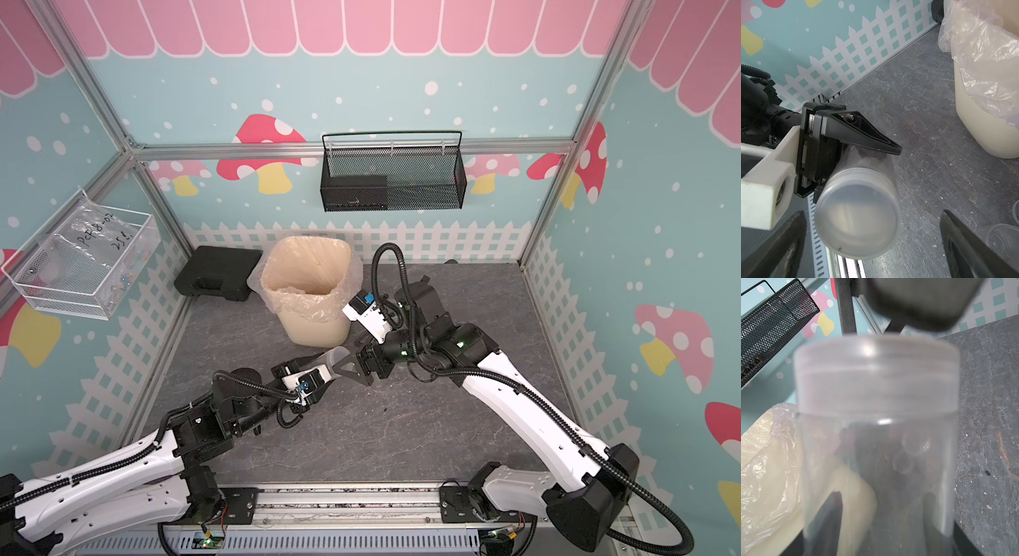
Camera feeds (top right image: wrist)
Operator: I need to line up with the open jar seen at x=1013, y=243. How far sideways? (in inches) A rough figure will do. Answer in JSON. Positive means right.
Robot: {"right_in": 10}
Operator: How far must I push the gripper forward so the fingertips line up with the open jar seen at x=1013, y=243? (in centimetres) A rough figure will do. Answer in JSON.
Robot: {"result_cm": 11}
